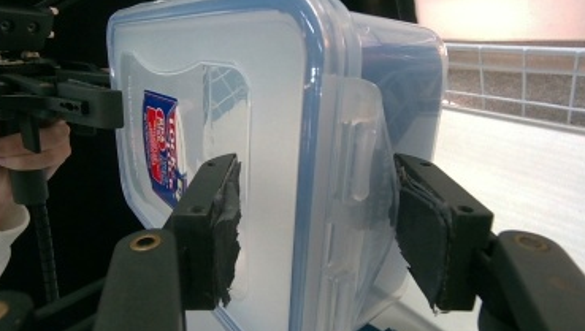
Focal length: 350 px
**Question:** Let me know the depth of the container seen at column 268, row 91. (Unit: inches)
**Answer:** The depth is 3.5 in.

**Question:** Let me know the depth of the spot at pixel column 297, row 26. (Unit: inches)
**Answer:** The depth is 3.0 in.

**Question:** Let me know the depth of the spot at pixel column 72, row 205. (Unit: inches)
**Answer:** The depth is 42.0 in.

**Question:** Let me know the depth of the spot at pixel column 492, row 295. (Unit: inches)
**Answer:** The depth is 2.6 in.

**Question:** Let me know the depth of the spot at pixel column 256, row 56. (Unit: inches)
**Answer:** The depth is 3.5 in.

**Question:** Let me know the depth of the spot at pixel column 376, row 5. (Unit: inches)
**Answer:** The depth is 54.7 in.

